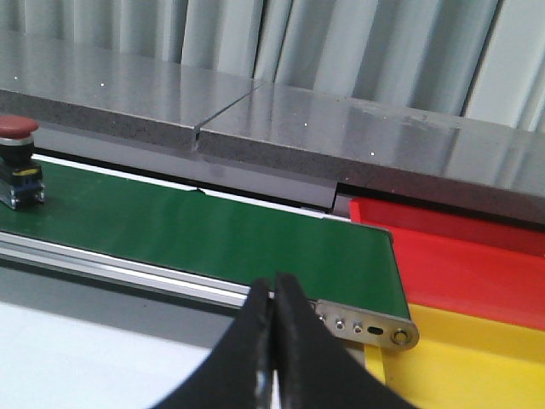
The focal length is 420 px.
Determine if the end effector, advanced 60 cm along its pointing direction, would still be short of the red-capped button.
No

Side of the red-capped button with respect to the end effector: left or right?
left

